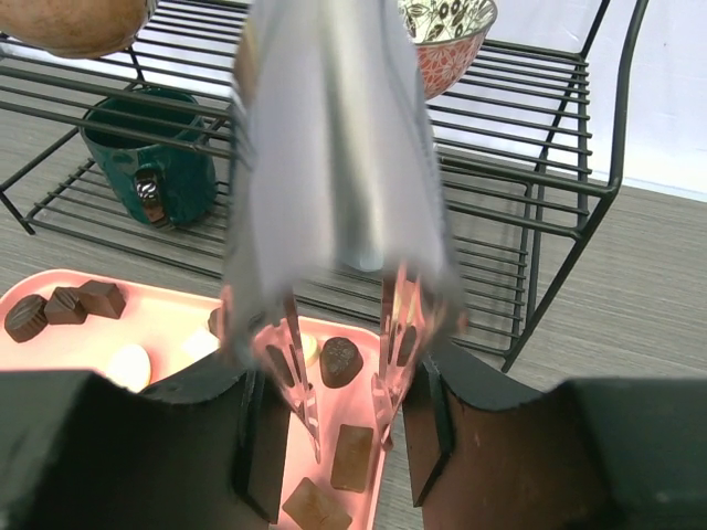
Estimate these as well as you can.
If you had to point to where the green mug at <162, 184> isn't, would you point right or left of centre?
right
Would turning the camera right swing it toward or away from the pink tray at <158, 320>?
away from
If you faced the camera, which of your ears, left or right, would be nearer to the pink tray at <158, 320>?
right
